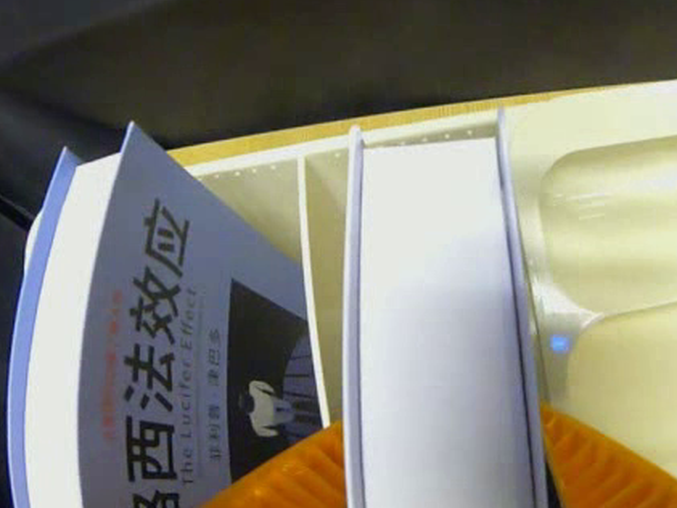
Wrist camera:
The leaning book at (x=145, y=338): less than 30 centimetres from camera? yep
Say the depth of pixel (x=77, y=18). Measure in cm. 33.7 centimetres
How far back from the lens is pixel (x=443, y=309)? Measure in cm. 12.4 centimetres
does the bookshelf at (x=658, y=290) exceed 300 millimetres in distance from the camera nope
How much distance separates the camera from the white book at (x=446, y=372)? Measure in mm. 116 millimetres
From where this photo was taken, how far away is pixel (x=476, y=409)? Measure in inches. 4.3 inches
